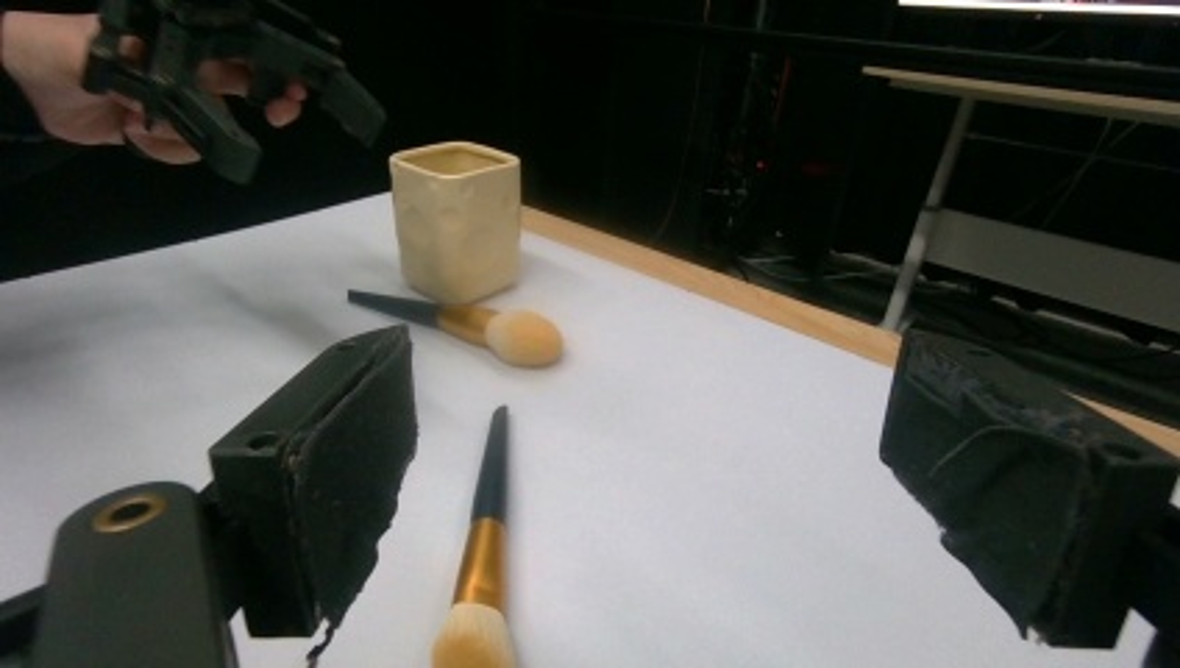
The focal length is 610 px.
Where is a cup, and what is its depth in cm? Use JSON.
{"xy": [457, 243], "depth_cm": 45.3}
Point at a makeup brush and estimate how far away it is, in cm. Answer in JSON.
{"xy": [519, 335], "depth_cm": 40.9}
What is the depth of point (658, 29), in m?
1.13
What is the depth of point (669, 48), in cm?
135.9
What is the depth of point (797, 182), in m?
2.00
